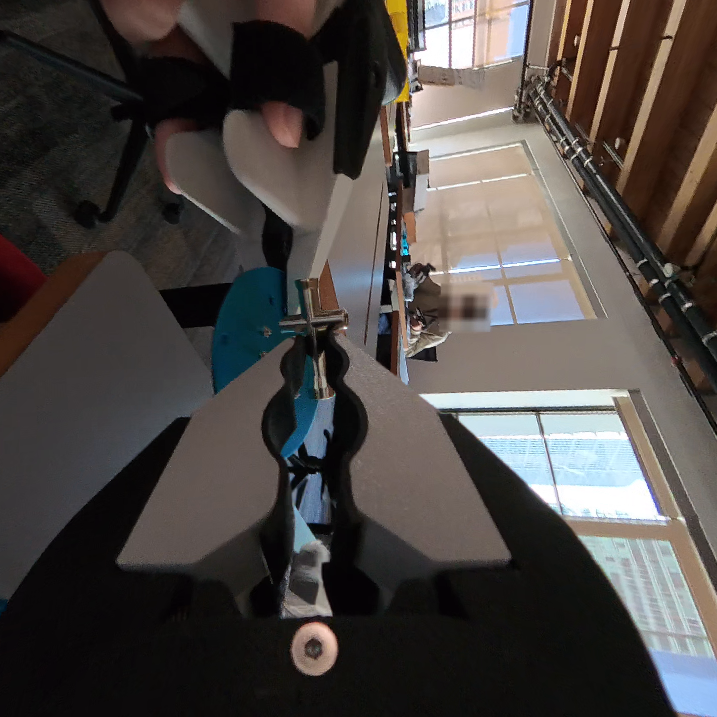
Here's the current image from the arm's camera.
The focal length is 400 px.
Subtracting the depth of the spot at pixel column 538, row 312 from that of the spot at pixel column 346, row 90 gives -480.9 cm.
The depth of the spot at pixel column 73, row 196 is 101.9 cm.
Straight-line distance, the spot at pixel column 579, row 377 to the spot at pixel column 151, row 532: 467.2 cm.
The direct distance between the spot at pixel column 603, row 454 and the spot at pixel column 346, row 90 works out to 452.8 cm.
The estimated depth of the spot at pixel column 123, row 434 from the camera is 25.5 cm.
